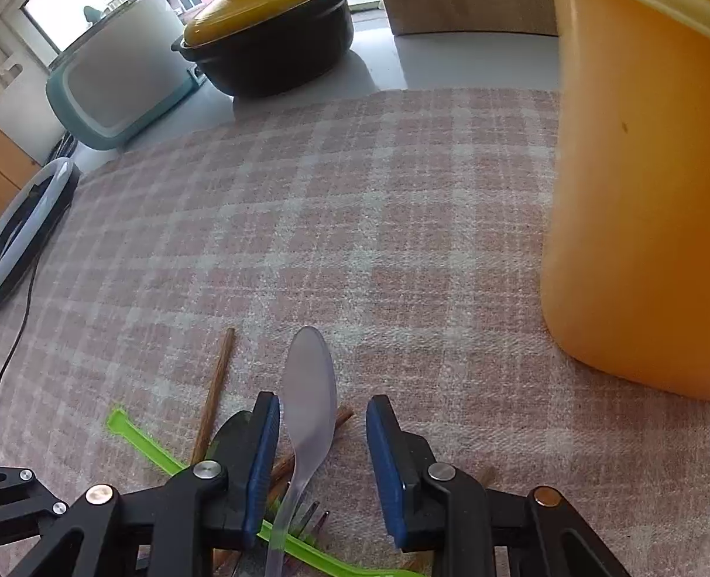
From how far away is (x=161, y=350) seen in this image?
0.181 meters

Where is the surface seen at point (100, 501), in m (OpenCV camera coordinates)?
(-0.056, 0.048, 0.055)

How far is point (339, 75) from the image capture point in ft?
0.917

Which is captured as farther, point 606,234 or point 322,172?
point 322,172

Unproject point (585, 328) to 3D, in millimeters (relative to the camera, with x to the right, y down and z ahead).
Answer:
(79, 12, 105)

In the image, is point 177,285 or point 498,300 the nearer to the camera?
point 498,300

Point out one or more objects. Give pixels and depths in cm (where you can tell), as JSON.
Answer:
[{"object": "ring light", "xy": [16, 235]}, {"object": "teal appliance", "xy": [122, 77], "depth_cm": 28.4}, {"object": "yellow lid", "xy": [275, 0], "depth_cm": 21.7}, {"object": "clear spoon", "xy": [309, 399]}]

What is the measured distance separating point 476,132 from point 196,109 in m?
0.291

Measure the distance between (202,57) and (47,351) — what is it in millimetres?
282

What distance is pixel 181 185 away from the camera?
0.837 ft

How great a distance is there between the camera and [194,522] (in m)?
0.055

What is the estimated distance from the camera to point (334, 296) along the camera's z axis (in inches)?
6.67

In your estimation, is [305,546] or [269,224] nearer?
[305,546]

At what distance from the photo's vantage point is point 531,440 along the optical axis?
117 mm

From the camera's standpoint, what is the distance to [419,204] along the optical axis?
183 mm

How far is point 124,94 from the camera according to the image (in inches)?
11.82

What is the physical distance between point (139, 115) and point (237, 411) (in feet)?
1.220

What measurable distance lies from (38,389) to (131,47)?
35.7 cm
